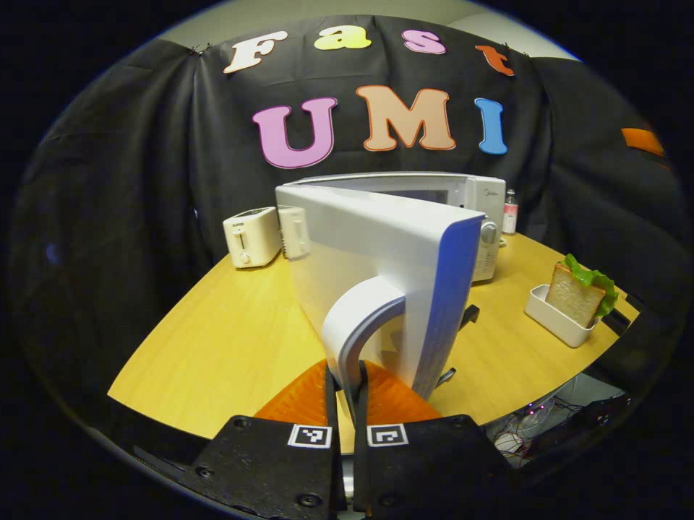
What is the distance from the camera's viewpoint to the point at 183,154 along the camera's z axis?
61.3 cm

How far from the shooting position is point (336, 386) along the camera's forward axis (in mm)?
108

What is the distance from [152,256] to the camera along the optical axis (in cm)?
52.9

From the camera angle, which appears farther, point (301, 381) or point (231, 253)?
point (231, 253)

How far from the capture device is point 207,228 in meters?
0.772

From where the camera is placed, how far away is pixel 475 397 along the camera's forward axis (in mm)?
193

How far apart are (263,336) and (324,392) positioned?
0.909ft

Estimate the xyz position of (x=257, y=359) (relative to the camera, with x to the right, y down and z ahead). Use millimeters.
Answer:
(-128, 161, 286)

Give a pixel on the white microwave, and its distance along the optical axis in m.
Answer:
(474, 198), 0.345 m

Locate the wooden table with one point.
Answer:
[225, 346]

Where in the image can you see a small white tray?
(553,317)

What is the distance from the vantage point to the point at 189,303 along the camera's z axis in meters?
0.437

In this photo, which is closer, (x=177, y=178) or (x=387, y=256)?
(x=387, y=256)

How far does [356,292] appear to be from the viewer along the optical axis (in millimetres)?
112

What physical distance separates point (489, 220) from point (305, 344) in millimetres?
395

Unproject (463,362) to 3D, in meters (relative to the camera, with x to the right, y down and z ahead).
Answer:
(0.154, 0.154, 0.251)

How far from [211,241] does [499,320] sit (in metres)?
0.946

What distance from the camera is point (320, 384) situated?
0.104 m

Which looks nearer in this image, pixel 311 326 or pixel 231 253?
pixel 311 326

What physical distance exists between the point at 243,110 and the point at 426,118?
0.657 m
